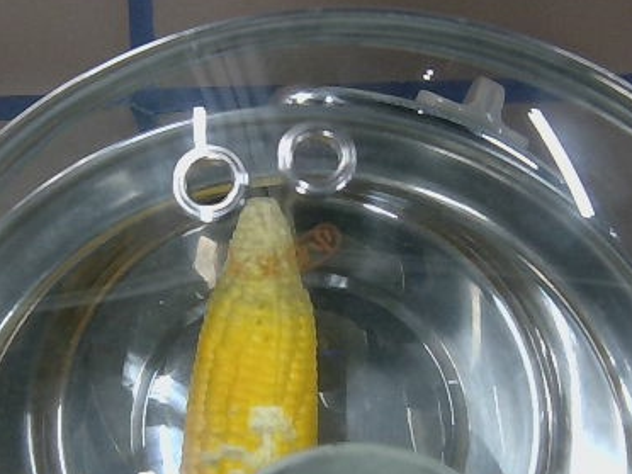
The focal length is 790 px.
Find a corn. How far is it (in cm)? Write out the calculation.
Location: (255, 362)
Edges: (191, 389), (317, 400)
Apparent size = sqrt((317 - 191)^2 + (400 - 389)^2) = 126 px
Real size ≈ 4.3 cm
Distance = focal length * real size / apparent size = 790 * 4.3 / 126 = 27.0 cm
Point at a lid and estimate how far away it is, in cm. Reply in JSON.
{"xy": [603, 260], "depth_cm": 20.9}
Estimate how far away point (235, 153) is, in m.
0.20
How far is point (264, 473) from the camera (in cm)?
15.4
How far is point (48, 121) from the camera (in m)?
0.17
